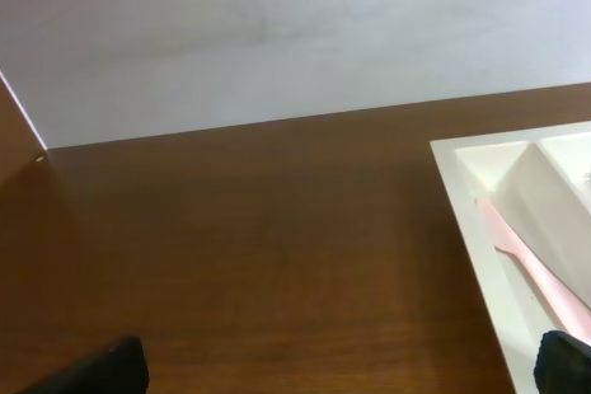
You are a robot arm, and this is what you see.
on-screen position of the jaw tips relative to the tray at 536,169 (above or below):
Below.
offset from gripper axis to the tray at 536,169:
Right by 17.3 cm / down by 5.8 cm.
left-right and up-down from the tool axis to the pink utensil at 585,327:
Right by 15.9 cm / down by 11.6 cm.
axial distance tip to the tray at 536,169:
27.7 cm.
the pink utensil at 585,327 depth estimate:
26.9 cm.
